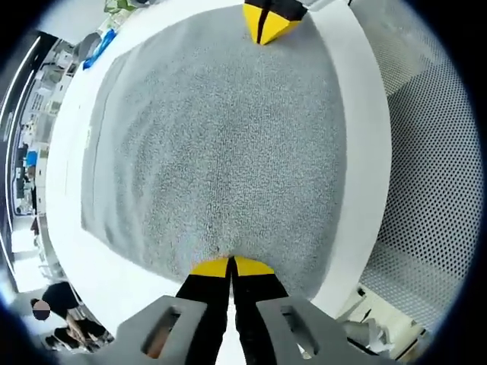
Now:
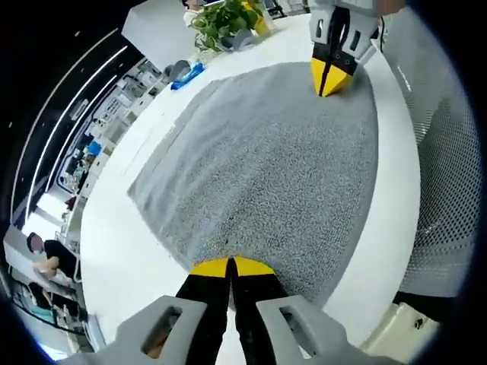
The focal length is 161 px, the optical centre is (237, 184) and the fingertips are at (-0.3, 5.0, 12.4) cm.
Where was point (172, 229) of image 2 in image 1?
[152, 254]
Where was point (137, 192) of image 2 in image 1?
[91, 225]
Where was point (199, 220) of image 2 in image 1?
[175, 235]
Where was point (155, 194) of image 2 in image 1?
[111, 222]
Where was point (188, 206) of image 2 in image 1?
[154, 225]
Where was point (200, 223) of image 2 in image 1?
[178, 238]
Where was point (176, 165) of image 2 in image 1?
[114, 180]
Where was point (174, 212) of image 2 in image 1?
[143, 236]
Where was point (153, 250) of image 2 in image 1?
[146, 277]
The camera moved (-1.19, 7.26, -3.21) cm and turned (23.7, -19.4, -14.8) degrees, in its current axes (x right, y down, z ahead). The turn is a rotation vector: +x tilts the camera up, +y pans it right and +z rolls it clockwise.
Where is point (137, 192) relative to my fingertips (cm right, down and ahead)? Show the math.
In image 1: (91, 225)
Lens distortion: too large to triangulate
Estimated depth ≈ 26.9 cm
Right of the camera ≈ -19.4 cm
Down from the camera ≈ 1.4 cm
Offset = (right, down, depth) - fingertips = (-19.4, 1.4, 26.9) - (-0.3, 5.0, 12.4) = (-19.1, -3.6, 14.5) cm
Between the fingers? no
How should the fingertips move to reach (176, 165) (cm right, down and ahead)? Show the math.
In image 1: (114, 180)
Lens distortion: too large to triangulate
Estimated depth ≈ 23.0 cm
Right of the camera ≈ -9.1 cm
Down from the camera ≈ -2.9 cm
Offset = (right, down, depth) - fingertips = (-9.1, -2.9, 23.0) - (-0.3, 5.0, 12.4) = (-8.8, -7.9, 10.6) cm
Between the fingers? no
